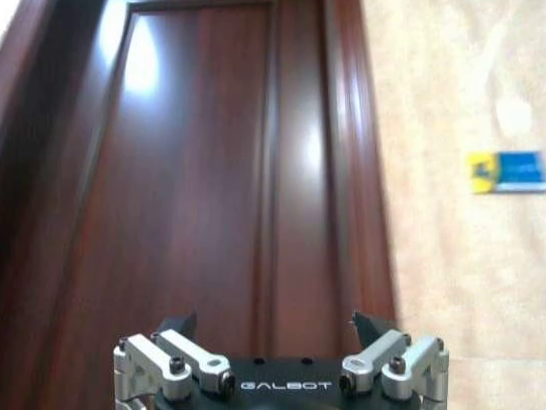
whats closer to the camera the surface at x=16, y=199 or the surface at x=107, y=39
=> surface at x=16, y=199
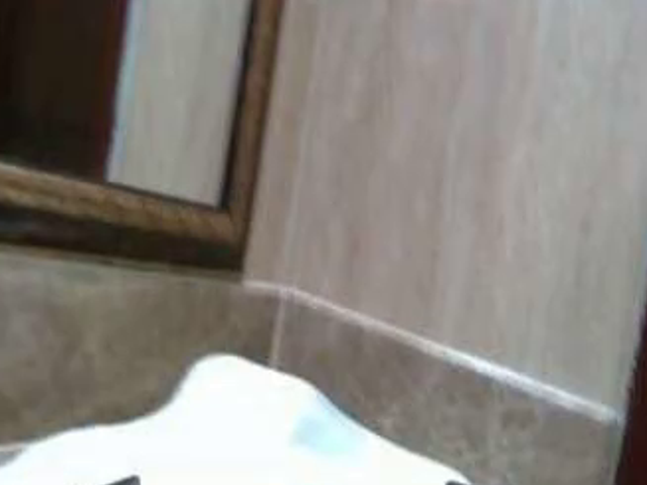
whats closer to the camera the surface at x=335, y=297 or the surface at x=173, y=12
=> surface at x=335, y=297
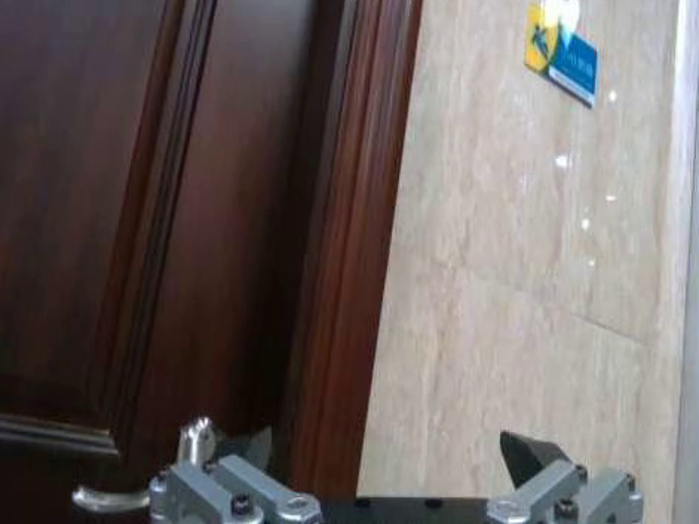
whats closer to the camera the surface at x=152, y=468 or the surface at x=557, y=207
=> surface at x=152, y=468
